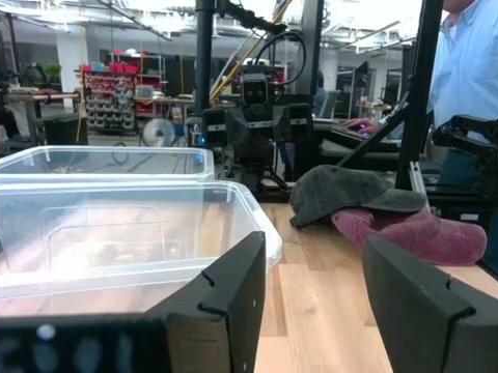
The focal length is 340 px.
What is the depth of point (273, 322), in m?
0.354
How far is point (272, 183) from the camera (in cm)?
76.0
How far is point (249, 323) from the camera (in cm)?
7.9
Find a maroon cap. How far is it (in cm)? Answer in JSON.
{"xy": [445, 241], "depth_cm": 47.8}
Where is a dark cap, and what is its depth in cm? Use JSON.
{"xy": [334, 188], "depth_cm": 52.2}
